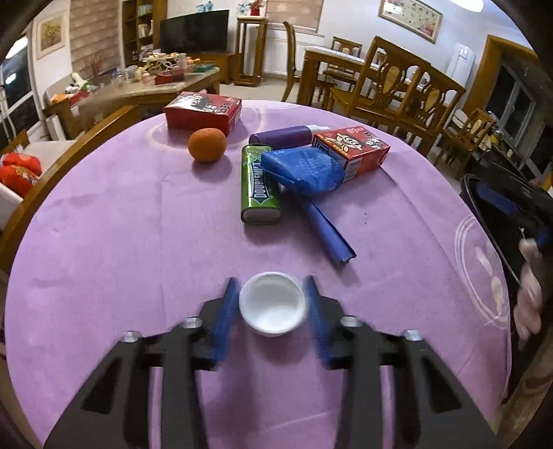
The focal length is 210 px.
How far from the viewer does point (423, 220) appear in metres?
0.18

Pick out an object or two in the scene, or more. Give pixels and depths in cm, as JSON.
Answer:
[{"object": "green gum tin", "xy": [258, 183], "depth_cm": 15.2}, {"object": "purple counter", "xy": [104, 242], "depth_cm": 12.6}]

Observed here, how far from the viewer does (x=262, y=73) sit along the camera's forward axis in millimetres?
2703

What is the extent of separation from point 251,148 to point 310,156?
0.180 feet

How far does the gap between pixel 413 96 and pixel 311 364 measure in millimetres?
1692

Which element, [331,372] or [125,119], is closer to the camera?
[331,372]

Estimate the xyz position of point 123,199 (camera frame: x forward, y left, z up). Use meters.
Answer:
(0.153, 0.130, 0.028)

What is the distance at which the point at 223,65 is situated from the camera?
2307mm

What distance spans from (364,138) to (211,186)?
0.534 ft

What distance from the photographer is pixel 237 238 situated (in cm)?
14.4

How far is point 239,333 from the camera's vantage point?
0.11 meters

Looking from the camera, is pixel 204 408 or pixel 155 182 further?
pixel 155 182

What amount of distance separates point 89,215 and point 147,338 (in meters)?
0.14

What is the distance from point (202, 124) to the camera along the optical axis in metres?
0.22

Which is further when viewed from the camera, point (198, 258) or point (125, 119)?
point (125, 119)

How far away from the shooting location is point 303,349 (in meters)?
0.10

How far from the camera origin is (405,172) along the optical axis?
0.22m

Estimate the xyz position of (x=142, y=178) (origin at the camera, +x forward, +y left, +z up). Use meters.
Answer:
(0.169, 0.122, 0.049)
